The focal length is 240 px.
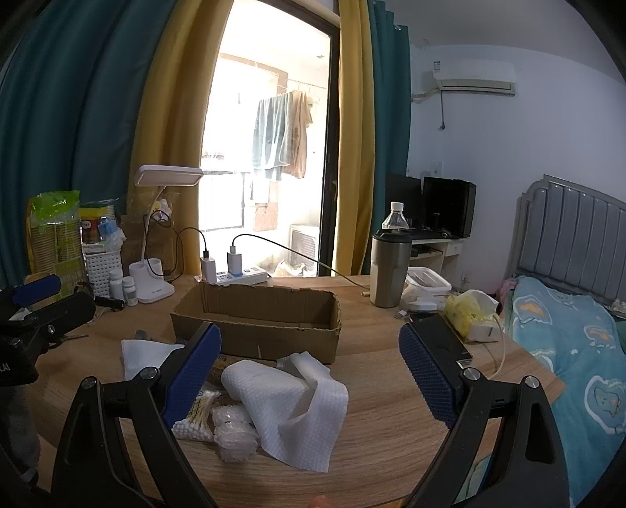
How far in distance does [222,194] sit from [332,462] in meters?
1.990

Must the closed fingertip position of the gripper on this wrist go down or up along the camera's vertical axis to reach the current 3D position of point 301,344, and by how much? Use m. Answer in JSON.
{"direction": "down", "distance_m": 0.087}

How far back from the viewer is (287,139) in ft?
5.436

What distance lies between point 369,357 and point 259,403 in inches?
8.02

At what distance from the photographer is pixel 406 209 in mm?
1727

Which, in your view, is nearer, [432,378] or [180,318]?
[432,378]

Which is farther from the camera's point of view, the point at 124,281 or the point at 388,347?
the point at 124,281

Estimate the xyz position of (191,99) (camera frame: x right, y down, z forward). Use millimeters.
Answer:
(-368, -488, 570)

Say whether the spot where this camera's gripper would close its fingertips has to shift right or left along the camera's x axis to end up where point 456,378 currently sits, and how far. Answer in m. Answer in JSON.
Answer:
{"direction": "right", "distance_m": 0.049}

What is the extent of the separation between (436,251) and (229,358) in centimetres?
159.4

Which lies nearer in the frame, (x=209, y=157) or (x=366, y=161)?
(x=366, y=161)

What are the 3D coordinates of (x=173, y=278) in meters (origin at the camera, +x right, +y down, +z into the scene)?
(-0.366, 0.062, 0.579)

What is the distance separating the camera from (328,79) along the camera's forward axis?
1199 millimetres

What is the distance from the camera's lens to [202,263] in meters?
0.532

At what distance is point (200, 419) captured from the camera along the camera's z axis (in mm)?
189

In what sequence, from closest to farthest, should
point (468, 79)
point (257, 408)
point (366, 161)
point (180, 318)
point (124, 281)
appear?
point (257, 408)
point (180, 318)
point (124, 281)
point (366, 161)
point (468, 79)

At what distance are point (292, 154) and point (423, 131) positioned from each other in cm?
130.1

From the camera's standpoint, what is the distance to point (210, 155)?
1.681m

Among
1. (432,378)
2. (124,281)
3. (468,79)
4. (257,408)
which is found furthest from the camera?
(468,79)

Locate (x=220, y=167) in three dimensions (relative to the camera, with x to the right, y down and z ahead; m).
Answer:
(-0.717, -0.714, 1.758)

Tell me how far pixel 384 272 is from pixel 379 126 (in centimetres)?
98.4

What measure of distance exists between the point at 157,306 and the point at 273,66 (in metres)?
2.091

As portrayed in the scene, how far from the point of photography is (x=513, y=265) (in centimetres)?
149.2

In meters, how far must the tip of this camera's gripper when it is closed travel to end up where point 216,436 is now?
0.168

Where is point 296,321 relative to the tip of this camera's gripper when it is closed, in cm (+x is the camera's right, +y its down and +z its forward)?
(-2.5, 8.5, 31.1)

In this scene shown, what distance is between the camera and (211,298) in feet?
1.440

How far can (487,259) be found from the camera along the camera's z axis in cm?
168.4
